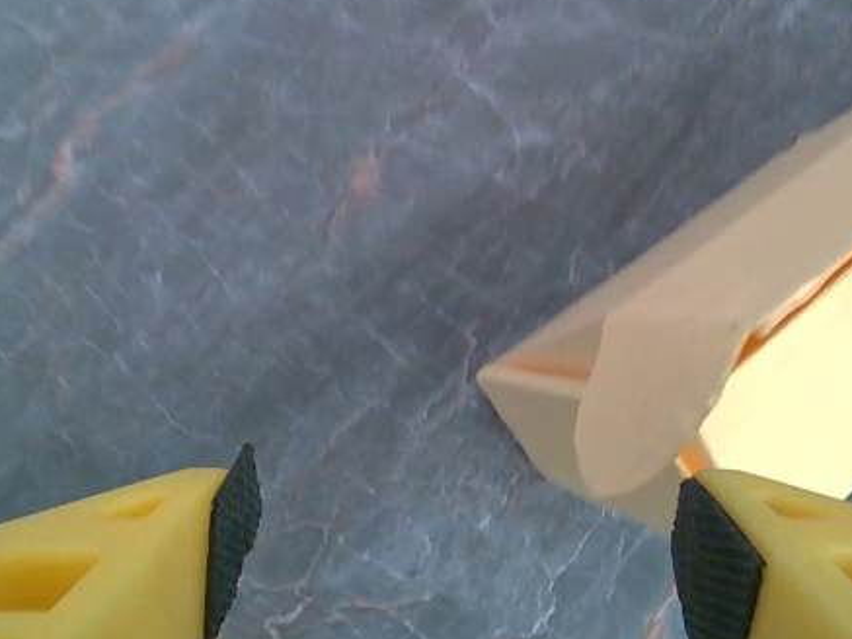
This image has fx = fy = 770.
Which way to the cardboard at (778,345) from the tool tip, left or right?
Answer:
Right.
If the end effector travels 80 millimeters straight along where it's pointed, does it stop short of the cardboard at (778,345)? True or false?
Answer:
False.
